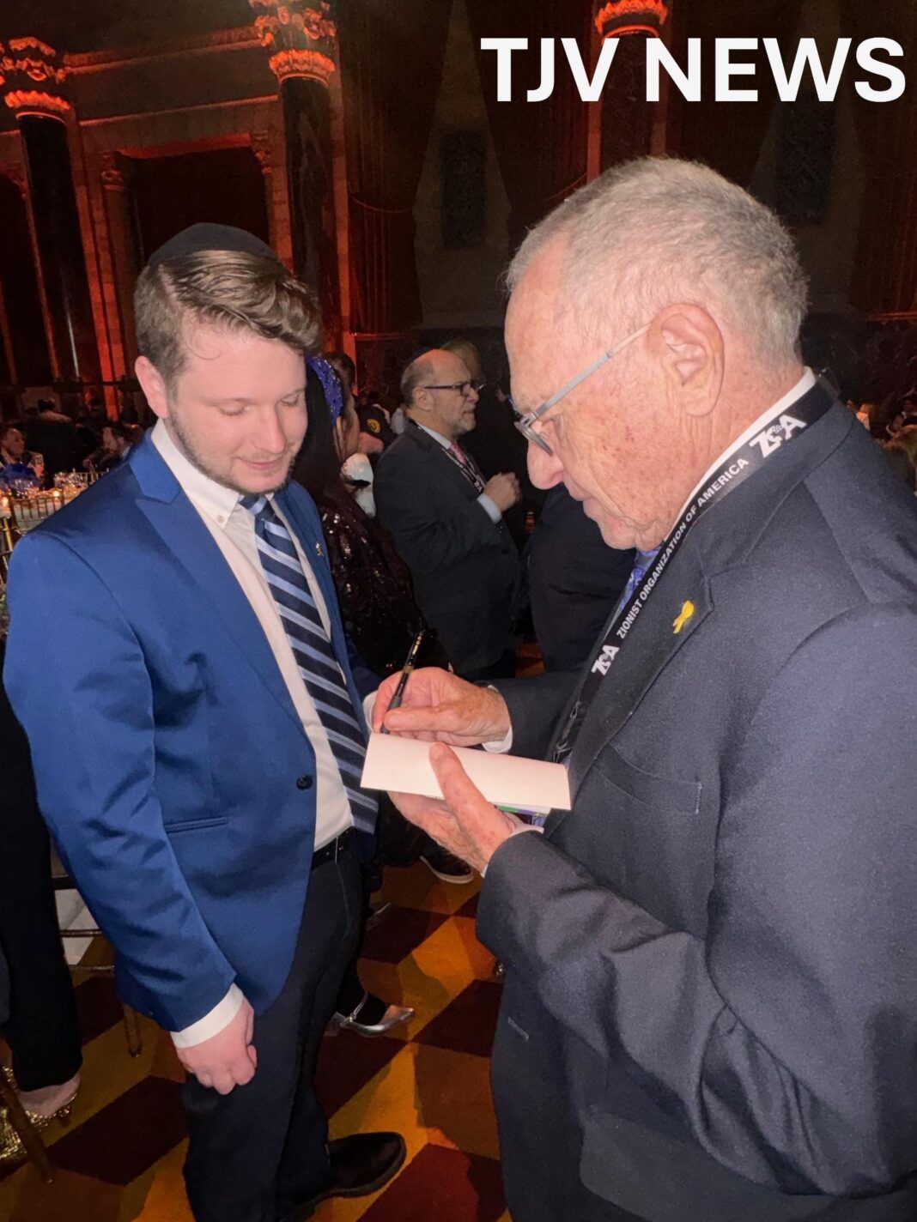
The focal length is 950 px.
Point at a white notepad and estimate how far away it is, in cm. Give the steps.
Position in the image: (481, 769)
Edge pixels: (366, 759), (568, 791)
Span in the image = √((568 - 366)² + (791 - 759)²) = 205 px
Physical span ≈ 18.9 cm
Depth = focal length · physical span / span in the image = 950 · 18.9 / 205 = 87.6 cm
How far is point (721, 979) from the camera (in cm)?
65.8
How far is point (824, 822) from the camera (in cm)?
61.6
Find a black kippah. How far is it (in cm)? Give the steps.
Position in the image: (210, 244)
Edge pixels: (153, 252), (265, 242)
Span in the image = √((265 - 153)² + (252 - 242)²) = 112 px
Physical span ≈ 12.6 cm
Depth = focal length · physical span / span in the image = 950 · 12.6 / 112 = 106.9 cm
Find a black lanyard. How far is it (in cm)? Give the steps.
Position in the image: (679, 533)
Edge pixels: (554, 757), (815, 386)
Span in the image = √((815 - 554)² + (757 - 386)²) = 454 px
Physical span ≈ 36.0 cm
Depth = focal length · physical span / span in the image = 950 · 36.0 / 454 = 75.3 cm
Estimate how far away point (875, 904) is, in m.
0.614
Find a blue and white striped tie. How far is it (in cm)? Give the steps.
Position in the image: (312, 653)
Edge pixels: (253, 494), (373, 826)
Span in the image = √((373 - 253)² + (826 - 494)²) = 353 px
Physical span ≈ 43.8 cm
Depth = focal length · physical span / span in the image = 950 · 43.8 / 353 = 117.9 cm
